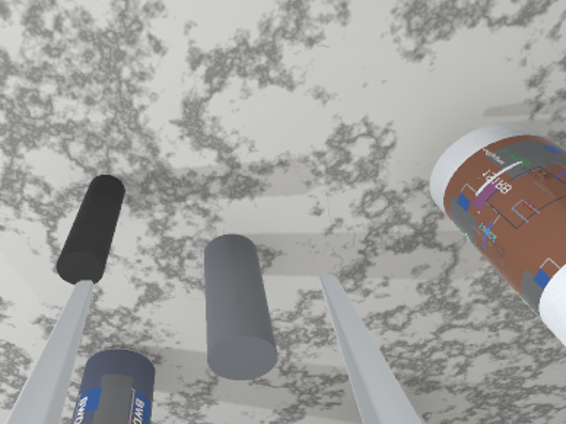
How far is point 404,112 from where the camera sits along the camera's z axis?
0.717 ft

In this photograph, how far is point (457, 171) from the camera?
0.227 metres

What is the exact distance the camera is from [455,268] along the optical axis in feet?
0.972

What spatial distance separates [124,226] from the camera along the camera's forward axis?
0.743 feet

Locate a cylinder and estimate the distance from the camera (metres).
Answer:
(92, 232), 0.166 metres

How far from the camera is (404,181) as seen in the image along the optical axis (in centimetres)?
24.5

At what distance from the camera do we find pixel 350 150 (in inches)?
8.89

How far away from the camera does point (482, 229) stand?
8.28 inches
